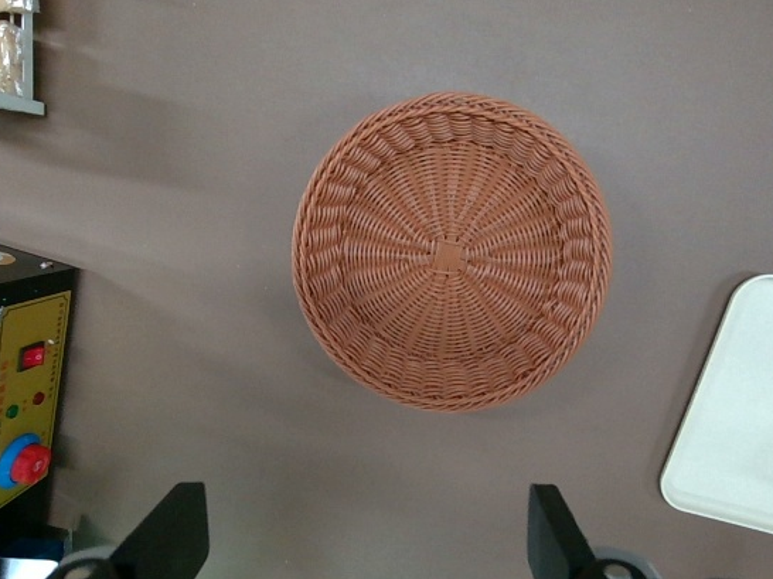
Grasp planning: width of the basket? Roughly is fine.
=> Something like 290 mm.
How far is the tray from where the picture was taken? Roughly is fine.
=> I'd estimate 565 mm.
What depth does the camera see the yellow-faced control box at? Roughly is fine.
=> 525 mm.
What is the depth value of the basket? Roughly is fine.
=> 542 mm, roughly.
